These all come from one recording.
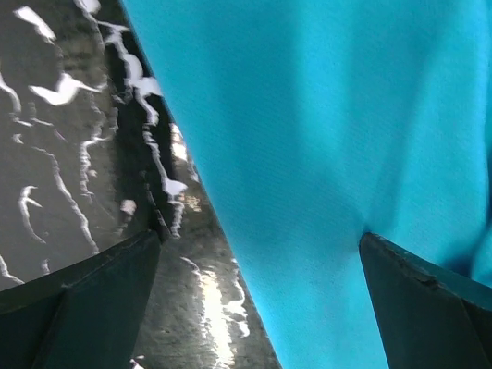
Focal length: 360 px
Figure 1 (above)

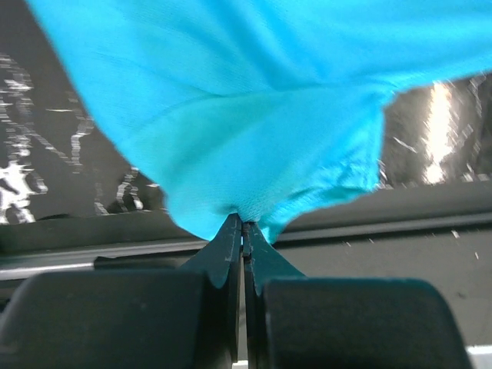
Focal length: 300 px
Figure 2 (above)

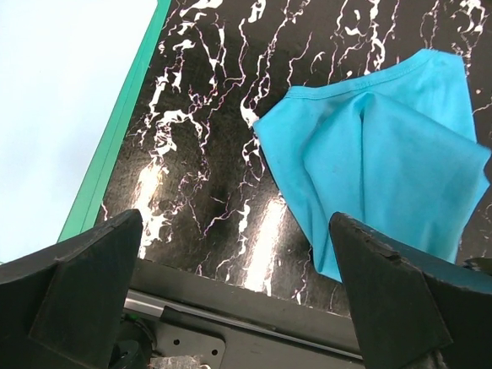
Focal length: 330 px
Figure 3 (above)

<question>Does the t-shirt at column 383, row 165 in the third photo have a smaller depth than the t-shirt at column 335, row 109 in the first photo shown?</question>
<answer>No.</answer>
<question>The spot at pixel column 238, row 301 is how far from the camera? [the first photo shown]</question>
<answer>17.0 centimetres.</answer>
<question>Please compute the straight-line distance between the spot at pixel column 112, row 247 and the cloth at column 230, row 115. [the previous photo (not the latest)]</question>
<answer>15.8 centimetres.</answer>
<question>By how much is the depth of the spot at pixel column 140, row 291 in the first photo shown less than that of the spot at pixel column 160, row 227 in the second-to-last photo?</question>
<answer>10.9 centimetres.</answer>
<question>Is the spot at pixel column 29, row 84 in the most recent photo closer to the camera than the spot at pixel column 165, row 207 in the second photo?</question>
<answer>No.</answer>
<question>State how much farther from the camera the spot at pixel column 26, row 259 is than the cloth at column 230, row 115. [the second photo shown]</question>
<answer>8.3 centimetres.</answer>
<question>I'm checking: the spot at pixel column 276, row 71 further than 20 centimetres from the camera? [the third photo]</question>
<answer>Yes.</answer>
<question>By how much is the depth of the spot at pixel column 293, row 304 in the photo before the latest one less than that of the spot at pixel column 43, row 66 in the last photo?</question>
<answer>29.2 centimetres.</answer>
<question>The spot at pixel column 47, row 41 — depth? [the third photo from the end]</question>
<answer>11.6 centimetres.</answer>
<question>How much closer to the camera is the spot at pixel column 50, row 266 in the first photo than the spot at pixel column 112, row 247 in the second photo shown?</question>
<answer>9.0 centimetres.</answer>
